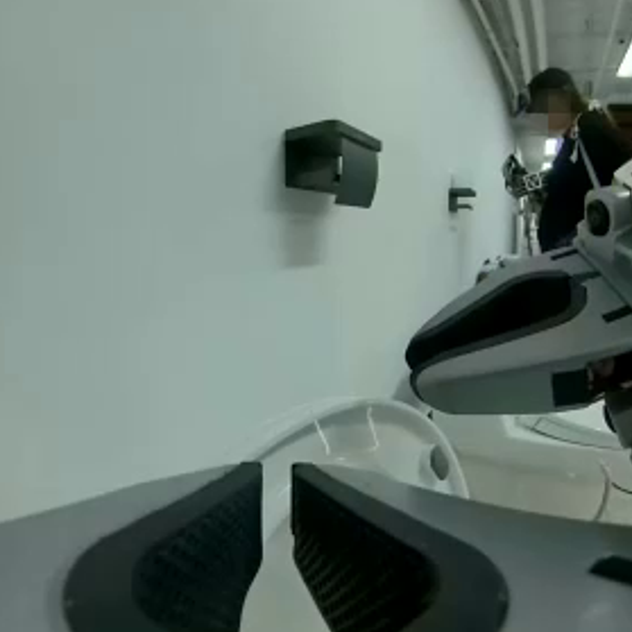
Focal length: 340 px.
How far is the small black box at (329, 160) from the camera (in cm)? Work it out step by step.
Physical span ≈ 11.5 cm
Edges: (325, 194), (335, 122)
Span in the image = sqrt((335 - 325)^2 + (194 - 122)^2) = 73 px
Depth = focal length * physical span / span in the image = 340 * 11.5 / 73 = 53.6 cm
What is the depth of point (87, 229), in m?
0.345
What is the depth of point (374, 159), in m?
0.597
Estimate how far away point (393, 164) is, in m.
0.899
